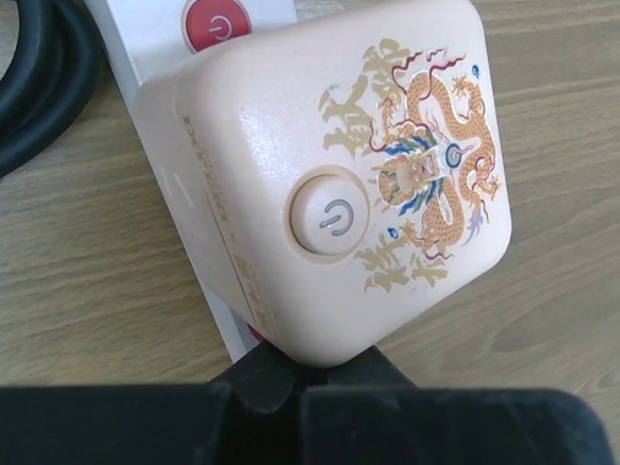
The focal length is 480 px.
Distance of pixel column 186, row 147 from the lens (inches)? Reply in plain English.
Looks like 3.4in.
Of the two, pixel column 478, row 379 and pixel column 245, row 160, which is closest to the camera? Reply in plain English.
pixel column 245, row 160
Give the 3D distance separating pixel column 186, row 147 and pixel column 245, row 160. Report lengths in inches. Reply in plain English.
It's about 0.6in.
